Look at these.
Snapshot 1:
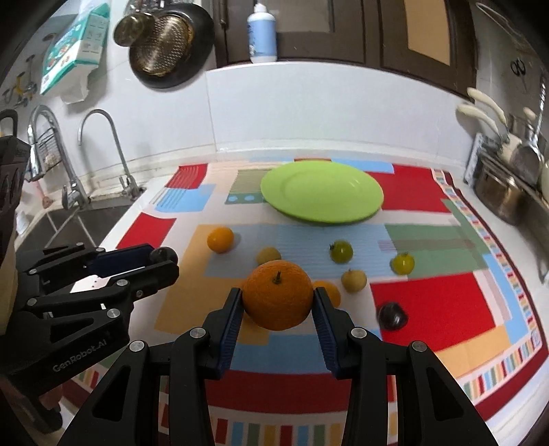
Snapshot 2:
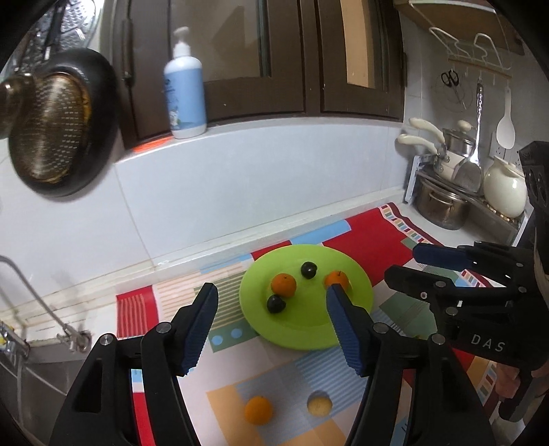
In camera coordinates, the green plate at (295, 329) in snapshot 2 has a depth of 0.280 m.
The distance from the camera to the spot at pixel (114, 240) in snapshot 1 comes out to 0.304 m.
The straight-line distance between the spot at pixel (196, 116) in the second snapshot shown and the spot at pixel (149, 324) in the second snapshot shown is 0.344 m.
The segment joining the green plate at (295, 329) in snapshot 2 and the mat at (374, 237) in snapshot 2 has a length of 0.298 m.
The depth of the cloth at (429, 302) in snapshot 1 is 0.194 m.
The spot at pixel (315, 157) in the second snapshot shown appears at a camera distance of 0.387 m.
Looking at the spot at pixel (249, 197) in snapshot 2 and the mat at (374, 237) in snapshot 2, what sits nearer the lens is the spot at pixel (249, 197) in snapshot 2.
